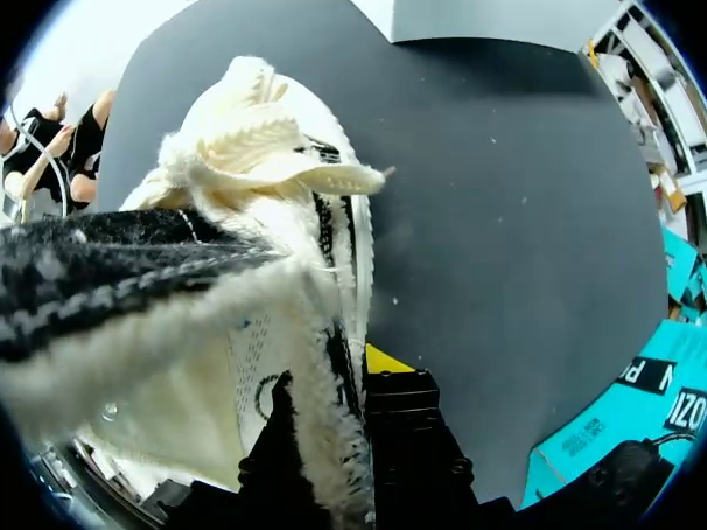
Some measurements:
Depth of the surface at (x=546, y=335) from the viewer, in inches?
5.3 in
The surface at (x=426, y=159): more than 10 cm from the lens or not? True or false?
True
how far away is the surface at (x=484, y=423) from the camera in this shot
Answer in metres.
0.138 m
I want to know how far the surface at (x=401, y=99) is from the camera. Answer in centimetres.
14.1 cm
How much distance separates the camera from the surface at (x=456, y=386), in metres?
0.140 m
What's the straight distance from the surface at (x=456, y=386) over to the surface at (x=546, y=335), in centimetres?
7.8 cm
